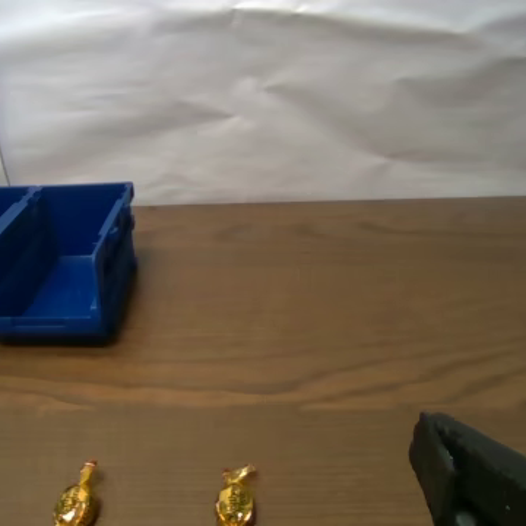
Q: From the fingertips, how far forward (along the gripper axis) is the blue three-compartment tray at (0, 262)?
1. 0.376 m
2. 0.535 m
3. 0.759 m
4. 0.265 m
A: 4. 0.265 m
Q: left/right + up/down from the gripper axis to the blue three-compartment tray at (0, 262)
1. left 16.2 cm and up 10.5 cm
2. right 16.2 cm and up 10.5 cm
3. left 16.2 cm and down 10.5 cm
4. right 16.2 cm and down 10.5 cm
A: 3. left 16.2 cm and down 10.5 cm
